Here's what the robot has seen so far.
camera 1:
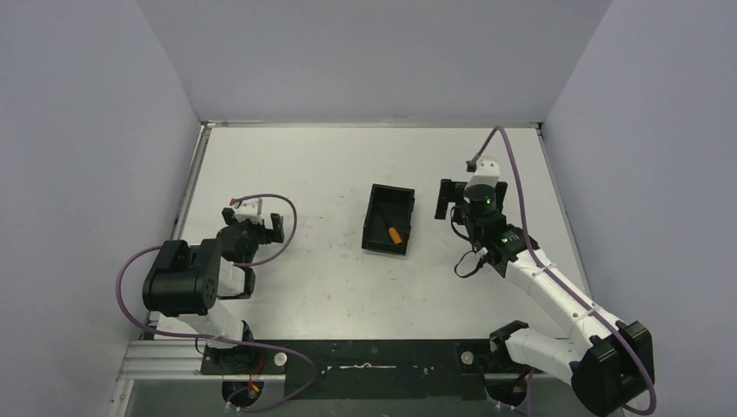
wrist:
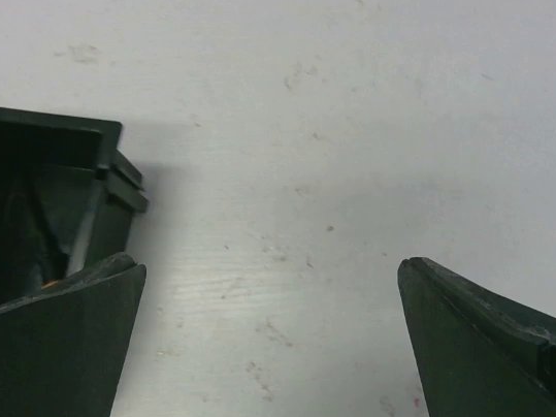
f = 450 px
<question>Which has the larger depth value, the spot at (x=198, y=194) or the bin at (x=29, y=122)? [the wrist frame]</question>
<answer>the spot at (x=198, y=194)</answer>
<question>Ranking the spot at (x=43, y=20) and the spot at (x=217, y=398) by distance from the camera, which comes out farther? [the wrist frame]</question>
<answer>the spot at (x=43, y=20)</answer>
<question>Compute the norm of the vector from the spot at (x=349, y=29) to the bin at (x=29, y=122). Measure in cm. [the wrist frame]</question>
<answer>25.2 centimetres</answer>
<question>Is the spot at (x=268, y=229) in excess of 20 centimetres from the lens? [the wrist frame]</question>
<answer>yes</answer>
